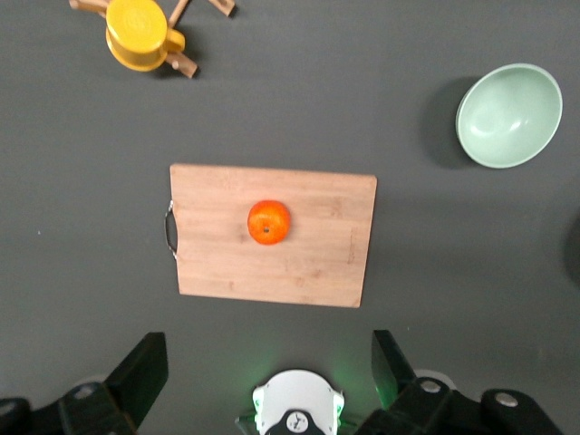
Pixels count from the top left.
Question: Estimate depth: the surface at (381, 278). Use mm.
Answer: I'd estimate 621 mm.

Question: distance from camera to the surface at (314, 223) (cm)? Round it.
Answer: About 58 cm from the camera.

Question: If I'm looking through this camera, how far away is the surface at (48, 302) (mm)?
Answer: It's 678 mm away.

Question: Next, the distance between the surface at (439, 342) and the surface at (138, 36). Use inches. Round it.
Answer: Straight line: 27 in.

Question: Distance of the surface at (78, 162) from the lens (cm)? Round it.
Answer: I'd say 58 cm.

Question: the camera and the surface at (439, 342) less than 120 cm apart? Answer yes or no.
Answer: Yes

